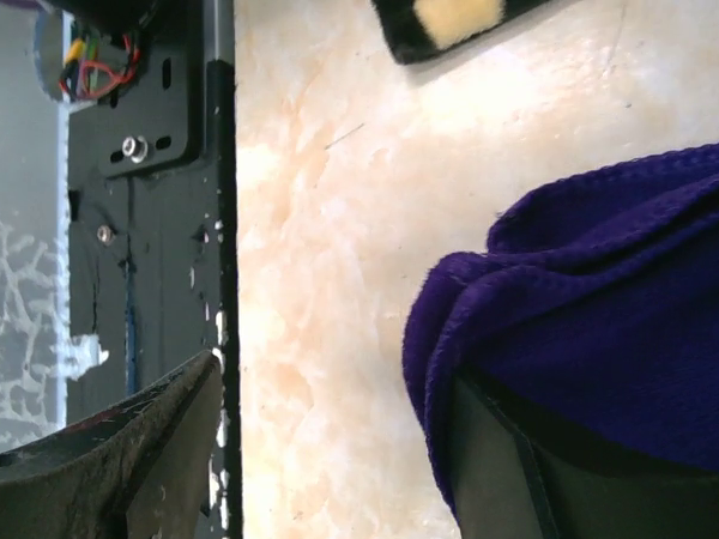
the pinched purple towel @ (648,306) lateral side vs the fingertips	right
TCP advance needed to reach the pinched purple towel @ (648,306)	7 millimeters
